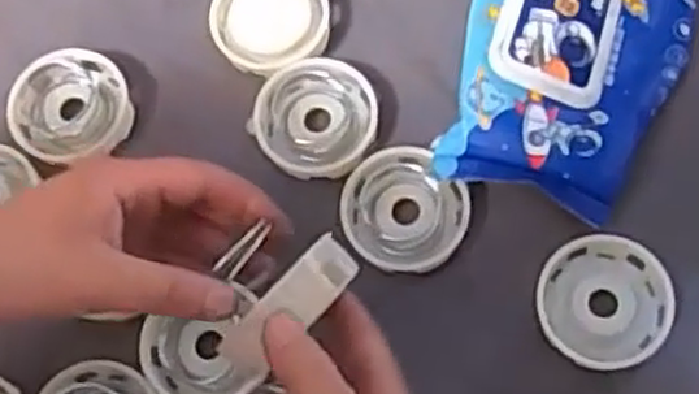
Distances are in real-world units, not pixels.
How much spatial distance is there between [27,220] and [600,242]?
0.26 metres

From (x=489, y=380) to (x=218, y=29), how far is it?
0.749 ft

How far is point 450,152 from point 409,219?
3.9 centimetres

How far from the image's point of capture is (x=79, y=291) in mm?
349

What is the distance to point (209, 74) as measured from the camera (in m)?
0.52

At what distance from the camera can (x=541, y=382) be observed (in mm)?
454

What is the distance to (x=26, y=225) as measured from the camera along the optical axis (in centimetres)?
34.6

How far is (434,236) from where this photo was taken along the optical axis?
0.47m

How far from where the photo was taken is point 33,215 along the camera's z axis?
34.8cm

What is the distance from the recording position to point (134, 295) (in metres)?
0.35

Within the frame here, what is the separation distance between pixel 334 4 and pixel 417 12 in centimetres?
4.6

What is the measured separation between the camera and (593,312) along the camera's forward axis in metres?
0.45

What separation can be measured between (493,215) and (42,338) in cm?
22.7

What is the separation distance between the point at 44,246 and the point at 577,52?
0.27m

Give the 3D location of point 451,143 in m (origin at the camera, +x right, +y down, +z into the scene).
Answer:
(0.050, -0.026, 0.460)

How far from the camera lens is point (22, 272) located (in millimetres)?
343

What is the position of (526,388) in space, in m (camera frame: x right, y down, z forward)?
(0.085, 0.092, 0.455)

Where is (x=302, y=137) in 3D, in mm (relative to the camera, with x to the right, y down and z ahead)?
(-24, -31, 494)
